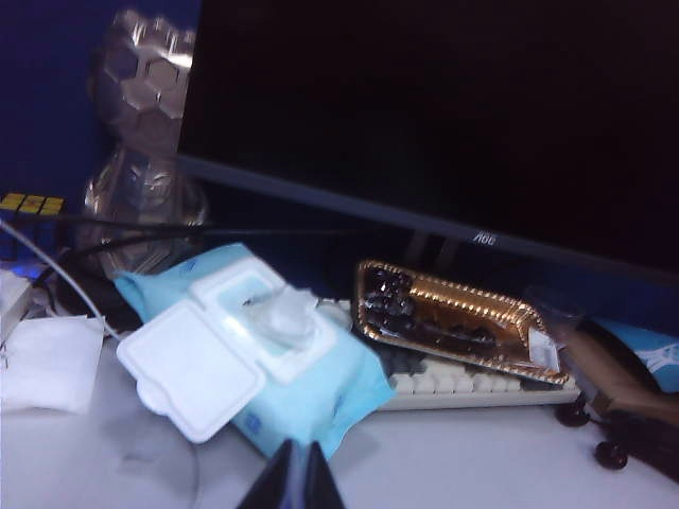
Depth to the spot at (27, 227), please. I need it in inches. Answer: The spot at (27, 227) sits about 20.1 in away.
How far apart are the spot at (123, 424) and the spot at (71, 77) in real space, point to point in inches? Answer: That's roughly 14.4 in.
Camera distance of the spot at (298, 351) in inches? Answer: I'd say 15.1 in.
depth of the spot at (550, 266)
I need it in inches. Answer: I'd say 27.1 in.
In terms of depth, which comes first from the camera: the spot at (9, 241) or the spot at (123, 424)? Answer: The spot at (123, 424), it seems.
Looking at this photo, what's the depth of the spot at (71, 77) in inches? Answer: Approximately 20.0 in.
